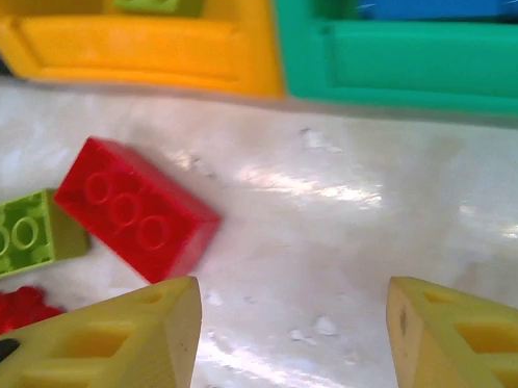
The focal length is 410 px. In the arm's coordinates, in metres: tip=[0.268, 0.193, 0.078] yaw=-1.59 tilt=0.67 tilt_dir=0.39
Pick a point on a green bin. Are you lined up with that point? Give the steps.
Green bin: pixel (448, 72)
Going straight down, the gripper lands at: (346, 261)
Gap right in the image ≈ 0.038 m
Gap up in the image ≈ 0.058 m
Image right, in the arm's axes = (cos(yaw), sin(yaw)) = (cos(-1.59), sin(-1.59)) = (-0.019, -1.000)
Image up, in the arm's axes = (-sin(yaw), cos(yaw)) = (1.000, -0.019)
Move = gap right × image right + gap up × image up = 0.038 × (-0.019, -1.000) + 0.058 × (1.000, -0.019) = (0.057, -0.039) m
Goal = tip + move = (0.268, 0.193) + (0.057, -0.039) = (0.325, 0.154) m
Length of the move = √(0.057² + (-0.039)²) = 0.069 m
Lined up (within 0.02 m)? 0.069 ≥ 0.02, so no
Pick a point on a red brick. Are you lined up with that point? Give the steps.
Red brick: pixel (135, 209)
Going straight down, the gripper lands at: (346, 261)
Gap right in the image ≈ -0.079 m
Gap up in the image ≈ 0.020 m
Image right, in the arm's axes = (cos(yaw), sin(yaw)) = (cos(-1.59), sin(-1.59)) = (-0.019, -1.000)
Image up, in the arm's axes = (-sin(yaw), cos(yaw)) = (1.000, -0.019)
Move = gap right × image right + gap up × image up = -0.079 × (-0.019, -1.000) + 0.020 × (1.000, -0.019) = (0.022, 0.079) m
Goal = tip + move = (0.268, 0.193) + (0.022, 0.079) = (0.290, 0.272) m
Length of the move = √(0.022² + 0.079²) = 0.082 m
Lined up (within 0.02 m)? 0.082 ≥ 0.02, so no
